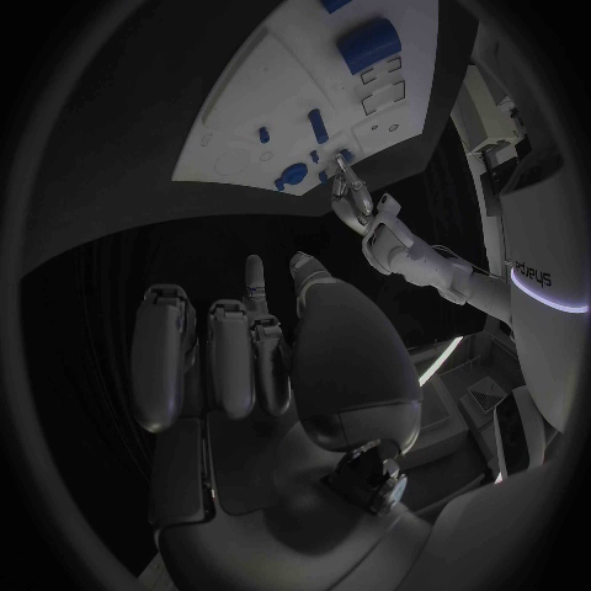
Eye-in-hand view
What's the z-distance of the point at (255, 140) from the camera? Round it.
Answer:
20 cm
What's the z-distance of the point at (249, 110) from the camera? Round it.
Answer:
14 cm
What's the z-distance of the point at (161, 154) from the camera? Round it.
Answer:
15 cm
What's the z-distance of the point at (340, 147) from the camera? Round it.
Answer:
27 cm
